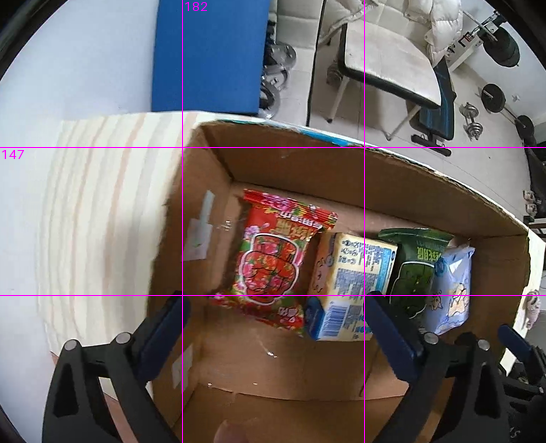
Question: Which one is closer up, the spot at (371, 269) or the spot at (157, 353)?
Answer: Pretty sure it's the spot at (157, 353).

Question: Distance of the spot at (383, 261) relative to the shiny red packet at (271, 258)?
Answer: I'd say 9.5 cm.

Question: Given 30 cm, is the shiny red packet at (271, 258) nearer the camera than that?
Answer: yes

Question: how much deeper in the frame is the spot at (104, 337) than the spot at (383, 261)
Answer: Roughly 4.0 cm farther from the camera.

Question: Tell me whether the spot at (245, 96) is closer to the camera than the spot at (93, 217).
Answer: no

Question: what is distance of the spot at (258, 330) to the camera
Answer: It's about 20.1 cm away.

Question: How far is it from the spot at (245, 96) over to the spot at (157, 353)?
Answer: Just about 56.3 cm.

